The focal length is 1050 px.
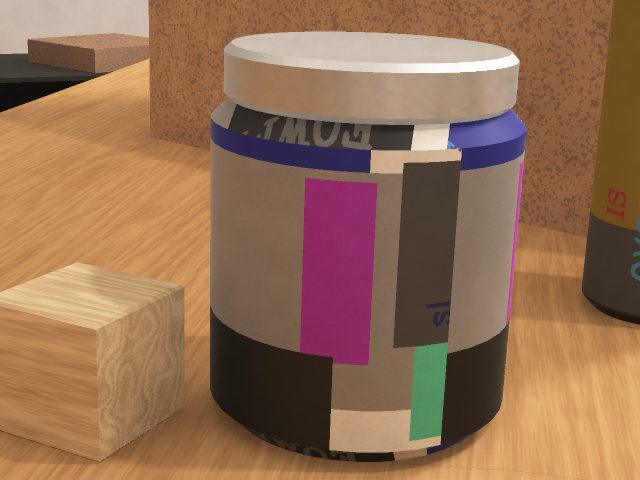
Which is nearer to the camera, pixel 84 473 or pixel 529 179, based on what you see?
pixel 84 473

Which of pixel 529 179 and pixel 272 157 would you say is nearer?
pixel 272 157

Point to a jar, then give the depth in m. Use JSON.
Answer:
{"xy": [363, 240], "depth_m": 0.257}

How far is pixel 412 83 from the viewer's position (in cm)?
25.1

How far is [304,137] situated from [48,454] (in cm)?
10.9

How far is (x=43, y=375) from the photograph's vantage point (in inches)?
10.89

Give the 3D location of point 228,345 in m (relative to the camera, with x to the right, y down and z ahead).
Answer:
(-0.025, 0.029, 0.286)

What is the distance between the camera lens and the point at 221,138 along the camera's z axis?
0.901ft

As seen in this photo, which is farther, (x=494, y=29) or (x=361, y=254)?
(x=494, y=29)

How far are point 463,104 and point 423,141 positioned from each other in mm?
14

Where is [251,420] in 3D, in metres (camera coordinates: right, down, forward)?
(-0.018, 0.049, 0.283)

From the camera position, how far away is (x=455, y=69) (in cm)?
25.4

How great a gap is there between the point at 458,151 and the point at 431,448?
0.265 ft

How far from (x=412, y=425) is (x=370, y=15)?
32.8cm

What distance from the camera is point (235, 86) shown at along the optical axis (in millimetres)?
272

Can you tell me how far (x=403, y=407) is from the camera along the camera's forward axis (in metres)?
0.271

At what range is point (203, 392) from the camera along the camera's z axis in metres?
0.320

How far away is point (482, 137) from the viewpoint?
0.262 m
